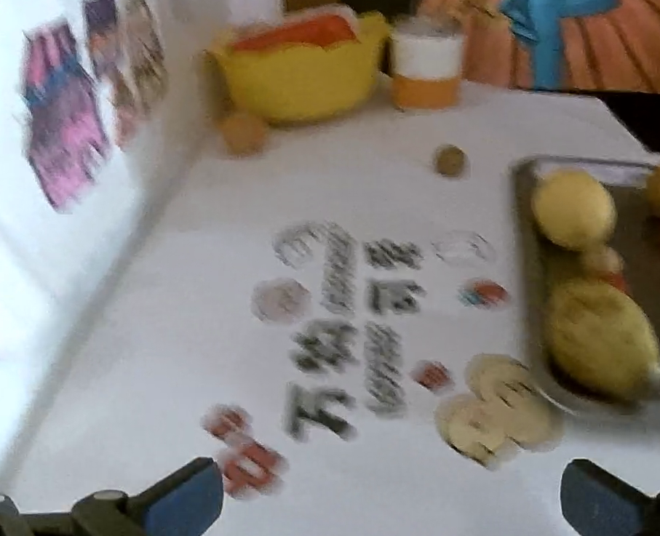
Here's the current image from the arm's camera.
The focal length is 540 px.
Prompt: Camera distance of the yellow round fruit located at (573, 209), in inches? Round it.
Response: 13 inches.

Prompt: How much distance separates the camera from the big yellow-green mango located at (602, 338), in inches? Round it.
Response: 9 inches.

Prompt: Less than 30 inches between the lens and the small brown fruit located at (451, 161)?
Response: Yes.

